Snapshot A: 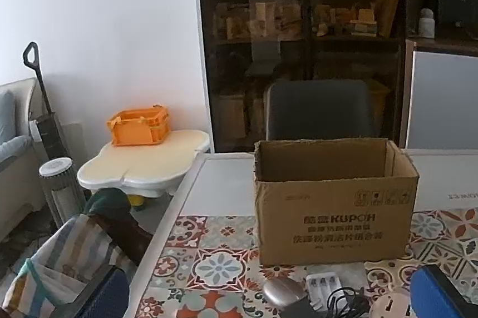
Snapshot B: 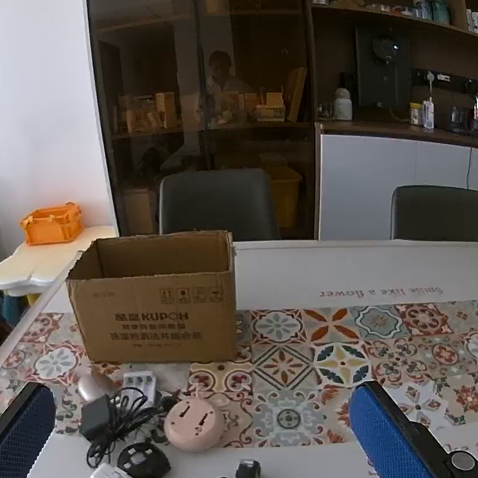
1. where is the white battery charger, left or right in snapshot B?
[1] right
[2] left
[2] left
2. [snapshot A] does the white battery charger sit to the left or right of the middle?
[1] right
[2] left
[1] right
